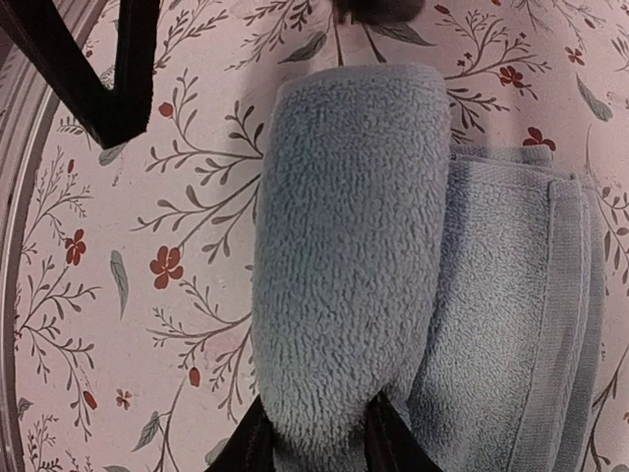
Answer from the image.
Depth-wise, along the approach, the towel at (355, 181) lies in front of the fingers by 1.3 centimeters.
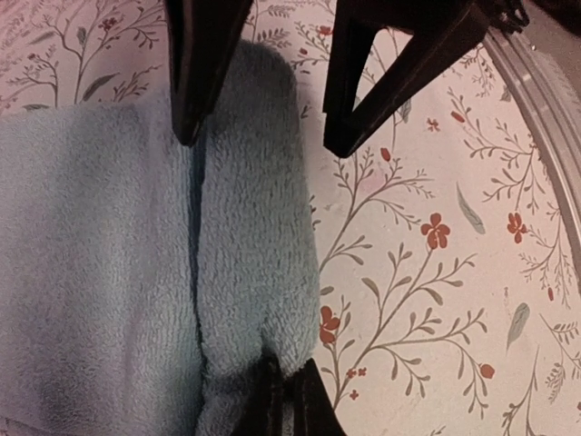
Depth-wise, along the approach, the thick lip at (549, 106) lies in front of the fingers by 16.5 centimeters.
